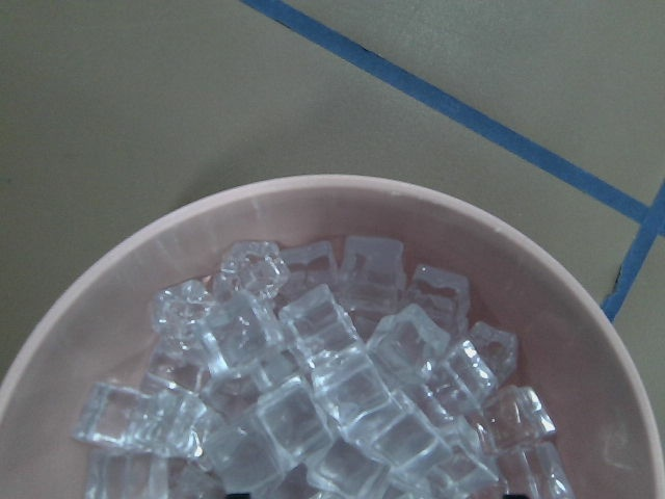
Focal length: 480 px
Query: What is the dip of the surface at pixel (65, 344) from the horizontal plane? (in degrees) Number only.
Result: 77
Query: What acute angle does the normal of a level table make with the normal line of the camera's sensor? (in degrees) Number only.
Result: 4
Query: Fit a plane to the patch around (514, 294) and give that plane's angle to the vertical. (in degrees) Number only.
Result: 14
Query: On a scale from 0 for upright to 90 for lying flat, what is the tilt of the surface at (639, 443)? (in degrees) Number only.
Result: 15
